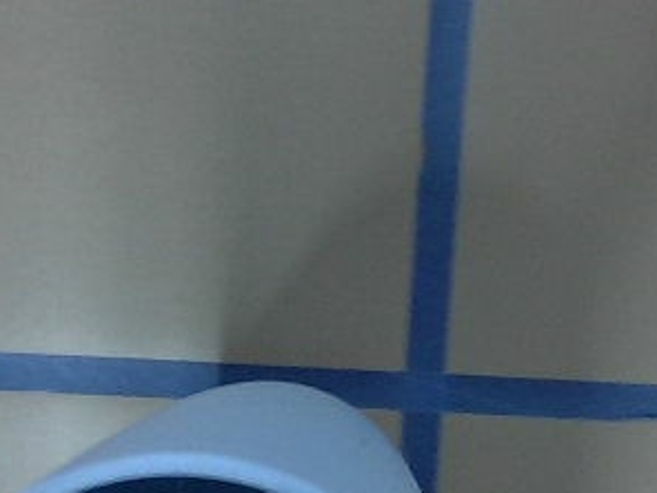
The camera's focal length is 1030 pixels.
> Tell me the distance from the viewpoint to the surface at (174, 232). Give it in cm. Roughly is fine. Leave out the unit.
25
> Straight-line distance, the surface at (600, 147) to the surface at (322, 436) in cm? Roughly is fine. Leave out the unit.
10
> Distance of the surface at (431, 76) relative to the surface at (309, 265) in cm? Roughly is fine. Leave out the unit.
5
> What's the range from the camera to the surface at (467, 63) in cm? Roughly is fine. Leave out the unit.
24
